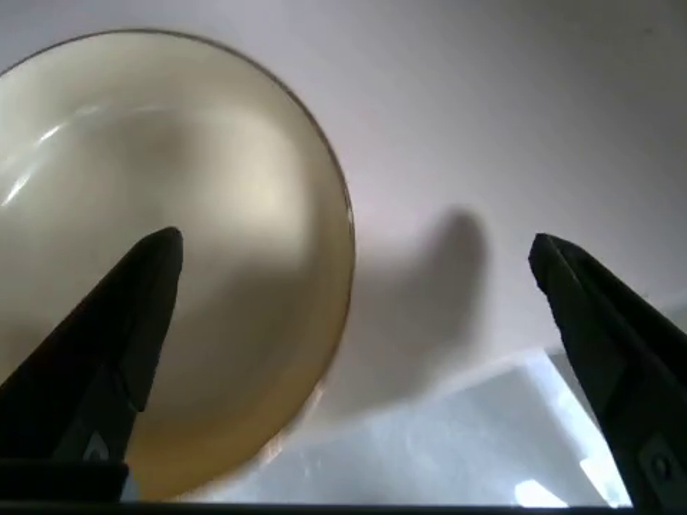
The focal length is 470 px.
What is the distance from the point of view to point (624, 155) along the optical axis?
197 millimetres

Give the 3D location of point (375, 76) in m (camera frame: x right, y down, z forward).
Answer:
(0.014, -0.078, 0.203)

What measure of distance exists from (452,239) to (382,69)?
0.080 metres

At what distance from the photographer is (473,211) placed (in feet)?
0.648

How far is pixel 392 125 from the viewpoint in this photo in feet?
0.667

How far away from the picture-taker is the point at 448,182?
20.0 centimetres

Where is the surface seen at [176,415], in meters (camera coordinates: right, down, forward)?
(-0.057, 0.054, 0.159)

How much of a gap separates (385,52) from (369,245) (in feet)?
0.278

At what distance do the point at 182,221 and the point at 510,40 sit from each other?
0.516 ft

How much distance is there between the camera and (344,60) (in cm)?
20.0

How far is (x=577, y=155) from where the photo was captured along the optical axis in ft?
0.652

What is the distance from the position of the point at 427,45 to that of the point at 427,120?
3.4 cm

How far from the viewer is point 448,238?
7.72 inches

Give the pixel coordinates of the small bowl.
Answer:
(115, 245)

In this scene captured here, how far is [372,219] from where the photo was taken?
0.198m
